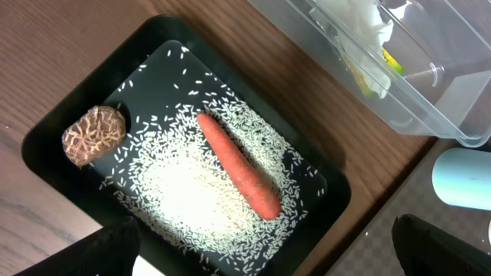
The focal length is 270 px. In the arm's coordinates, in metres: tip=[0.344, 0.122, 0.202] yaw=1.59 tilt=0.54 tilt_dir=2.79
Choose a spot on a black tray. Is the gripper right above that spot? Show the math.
Black tray: pixel (162, 29)
Spot straight below the gripper: (227, 173)
Gap right in the picture ≈ -0.067 m
Gap up in the picture ≈ 0.145 m
Picture right, in the arm's axes = (cos(yaw), sin(yaw)) = (cos(1.59), sin(1.59)) = (-0.019, 1.000)
Picture up, in the arm's axes = (-sin(yaw), cos(yaw)) = (-1.000, -0.019)
Move = gap right · picture right + gap up · picture up = -0.067 · (-0.019, 1.000) + 0.145 · (-1.000, -0.019) = (-0.144, -0.070) m
Goal = tip + move = (0.344, 0.122) + (-0.144, -0.070) = (0.200, 0.052) m
Distance to move = √((-0.144)² + (-0.070)²) = 0.160 m
Lined up (within 0.02 m)? 0.160 ≥ 0.02, so no
